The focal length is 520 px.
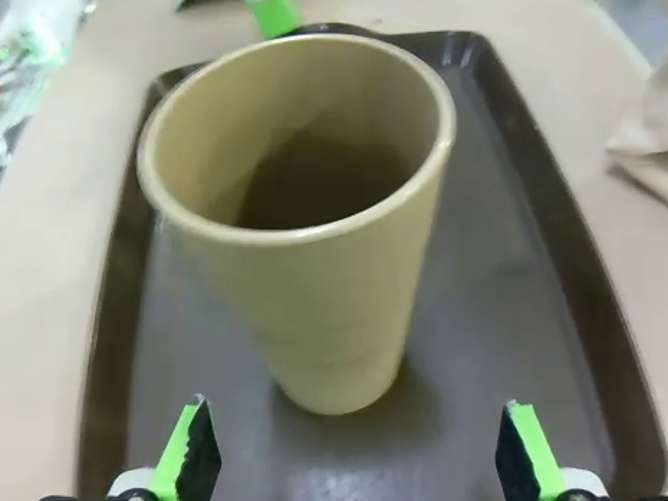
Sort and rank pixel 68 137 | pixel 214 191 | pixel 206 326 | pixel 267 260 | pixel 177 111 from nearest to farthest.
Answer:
pixel 267 260 < pixel 177 111 < pixel 214 191 < pixel 206 326 < pixel 68 137

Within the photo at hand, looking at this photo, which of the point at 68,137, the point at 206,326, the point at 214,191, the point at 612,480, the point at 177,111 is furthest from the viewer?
the point at 68,137

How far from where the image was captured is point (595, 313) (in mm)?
259

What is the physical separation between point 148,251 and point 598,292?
0.275 m

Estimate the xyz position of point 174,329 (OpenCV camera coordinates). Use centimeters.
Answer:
(-9.3, 4.5, 29.2)

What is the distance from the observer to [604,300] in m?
0.255

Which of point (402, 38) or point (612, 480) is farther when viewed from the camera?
point (402, 38)

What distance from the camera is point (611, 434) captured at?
22.9 cm

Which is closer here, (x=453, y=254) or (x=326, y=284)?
(x=326, y=284)

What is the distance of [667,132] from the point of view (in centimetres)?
28.1

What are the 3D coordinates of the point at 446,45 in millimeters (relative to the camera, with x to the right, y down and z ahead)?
(93, -174, 411)

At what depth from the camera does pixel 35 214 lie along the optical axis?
371 mm

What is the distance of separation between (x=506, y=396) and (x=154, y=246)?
235 mm

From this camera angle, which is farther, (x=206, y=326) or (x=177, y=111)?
(x=206, y=326)

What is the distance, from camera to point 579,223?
0.282 m

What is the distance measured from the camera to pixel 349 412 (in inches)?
10.00

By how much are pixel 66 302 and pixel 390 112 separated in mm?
257

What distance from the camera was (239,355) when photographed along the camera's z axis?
0.915ft

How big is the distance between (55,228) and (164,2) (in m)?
0.352

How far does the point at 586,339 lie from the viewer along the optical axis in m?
0.261

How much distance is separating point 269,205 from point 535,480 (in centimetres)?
15.5

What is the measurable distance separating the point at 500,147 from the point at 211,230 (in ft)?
0.931

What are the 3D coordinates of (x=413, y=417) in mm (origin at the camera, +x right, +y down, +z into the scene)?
(39, 83, 250)
